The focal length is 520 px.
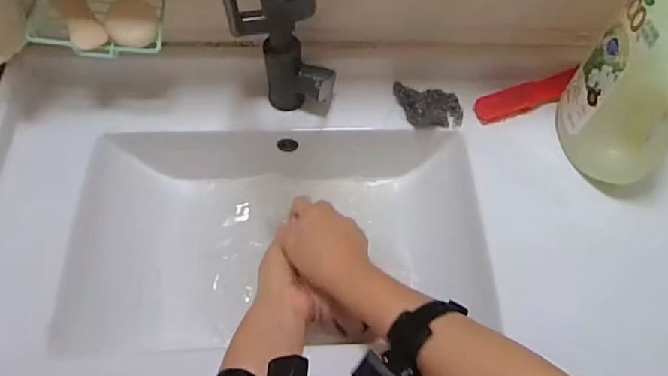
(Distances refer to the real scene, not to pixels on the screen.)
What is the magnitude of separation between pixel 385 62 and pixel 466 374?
19.16 inches

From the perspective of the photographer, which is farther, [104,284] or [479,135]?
[479,135]

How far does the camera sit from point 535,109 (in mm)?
719

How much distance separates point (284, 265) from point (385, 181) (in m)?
0.25

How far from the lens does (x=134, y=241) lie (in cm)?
66.5

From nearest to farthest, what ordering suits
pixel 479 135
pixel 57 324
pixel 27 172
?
1. pixel 57 324
2. pixel 27 172
3. pixel 479 135

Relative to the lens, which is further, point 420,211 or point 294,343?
point 420,211

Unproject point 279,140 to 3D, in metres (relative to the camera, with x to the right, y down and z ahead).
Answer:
(-0.076, -0.069, 0.744)

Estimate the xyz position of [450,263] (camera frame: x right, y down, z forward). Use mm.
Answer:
(177, 112, 783)

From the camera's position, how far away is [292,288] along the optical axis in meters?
0.58

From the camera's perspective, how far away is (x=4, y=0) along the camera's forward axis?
21.29 inches

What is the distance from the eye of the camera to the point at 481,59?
2.534 ft

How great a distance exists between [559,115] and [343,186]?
0.32 meters

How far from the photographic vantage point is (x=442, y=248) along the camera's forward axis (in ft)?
2.57

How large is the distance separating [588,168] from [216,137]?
503 millimetres

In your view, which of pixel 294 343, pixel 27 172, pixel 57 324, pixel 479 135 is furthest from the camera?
pixel 479 135

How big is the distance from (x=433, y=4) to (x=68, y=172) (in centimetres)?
54.0

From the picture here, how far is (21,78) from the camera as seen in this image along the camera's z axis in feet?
2.27

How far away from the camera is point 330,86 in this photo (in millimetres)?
691

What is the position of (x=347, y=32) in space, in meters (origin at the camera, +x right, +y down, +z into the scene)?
(0.021, -0.223, 0.735)

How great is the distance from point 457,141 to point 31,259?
1.812 feet

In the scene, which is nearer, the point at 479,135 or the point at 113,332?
the point at 113,332

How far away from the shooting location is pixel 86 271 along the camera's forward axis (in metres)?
0.62
